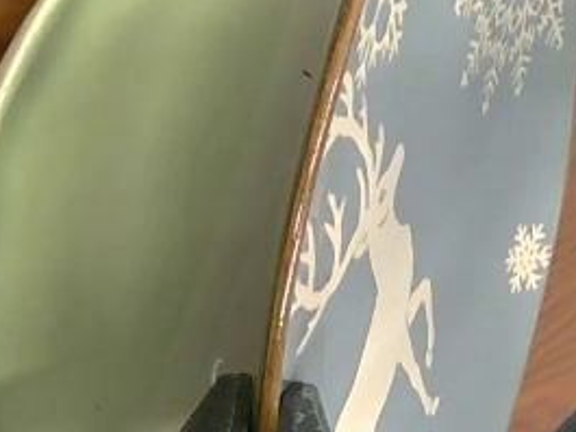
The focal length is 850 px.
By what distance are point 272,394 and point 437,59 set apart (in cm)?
10.1

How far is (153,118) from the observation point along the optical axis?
0.630 ft

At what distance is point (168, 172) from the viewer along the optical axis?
19.6 cm

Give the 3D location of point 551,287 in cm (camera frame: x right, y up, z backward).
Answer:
(10.9, -3.0, -34.8)

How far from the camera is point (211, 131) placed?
0.204 meters

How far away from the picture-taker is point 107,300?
18.7cm

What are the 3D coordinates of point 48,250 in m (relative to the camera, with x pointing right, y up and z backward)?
(-0.049, -0.007, -0.175)

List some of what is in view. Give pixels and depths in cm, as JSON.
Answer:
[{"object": "cream plate", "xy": [129, 172], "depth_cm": 18.8}]

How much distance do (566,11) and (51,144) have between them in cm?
15.8

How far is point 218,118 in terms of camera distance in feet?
0.672

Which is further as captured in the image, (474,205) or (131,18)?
(474,205)

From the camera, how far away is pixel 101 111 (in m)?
0.181

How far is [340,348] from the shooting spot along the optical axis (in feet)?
0.565

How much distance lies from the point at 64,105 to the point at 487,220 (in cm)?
12.6

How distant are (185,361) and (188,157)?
0.049m

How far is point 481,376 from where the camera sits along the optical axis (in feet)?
0.831

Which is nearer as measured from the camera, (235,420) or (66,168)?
(235,420)
